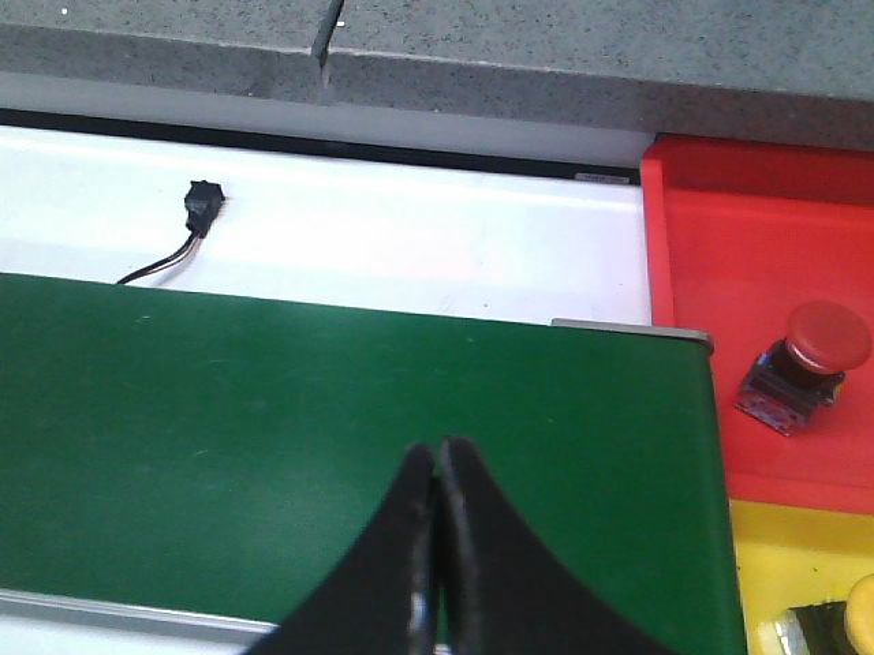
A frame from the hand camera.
To get the red button seen at (x=829, y=337) out of the picture by the longest sideways route, do I slide it left or right?
[A] left
[B] right
Answer:
A
If the yellow tray seen at (x=802, y=556) swapped spots with whatever lies at the centre of the frame, would the centre item head right or left?
[A] left
[B] right
Answer:
B
Is the claim 'the red button seen at (x=829, y=337) is not on the right side of the photo' correct?
[A] no
[B] yes
Answer:
A
If the photo is cropped starting at the upper edge, would the yellow cap seen at (x=861, y=603) be removed before the red button seen at (x=829, y=337)?
[A] no
[B] yes
Answer:
A
